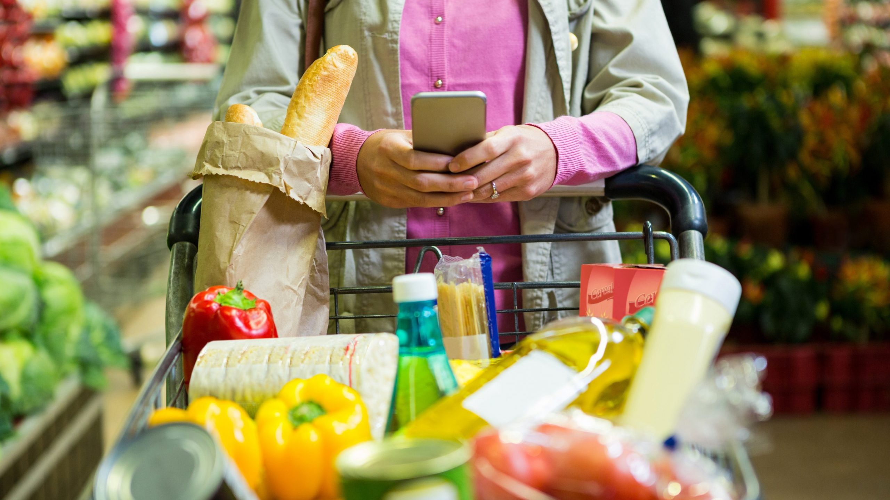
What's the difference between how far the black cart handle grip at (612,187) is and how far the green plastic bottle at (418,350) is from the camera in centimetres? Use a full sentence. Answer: Depth-wise, the black cart handle grip at (612,187) exceeds the green plastic bottle at (418,350) by 35.6cm.
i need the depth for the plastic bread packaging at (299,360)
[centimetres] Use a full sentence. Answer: The plastic bread packaging at (299,360) lies at roughly 106.5cm from the camera.
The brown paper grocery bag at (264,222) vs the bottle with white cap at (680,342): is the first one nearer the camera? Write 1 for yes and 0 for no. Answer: 0
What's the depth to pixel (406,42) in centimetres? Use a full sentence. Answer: From where the picture was taken, pixel (406,42) is about 149.9cm away.
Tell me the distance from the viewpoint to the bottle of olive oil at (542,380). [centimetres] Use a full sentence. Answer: The distance from the camera to the bottle of olive oil at (542,380) is 98.2cm.
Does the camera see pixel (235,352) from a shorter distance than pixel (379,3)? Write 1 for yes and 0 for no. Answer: 1
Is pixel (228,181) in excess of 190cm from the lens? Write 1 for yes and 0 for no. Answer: 0
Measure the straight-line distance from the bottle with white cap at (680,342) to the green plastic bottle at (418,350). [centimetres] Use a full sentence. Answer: The distance separating the bottle with white cap at (680,342) and the green plastic bottle at (418,350) is roughly 22.4cm.
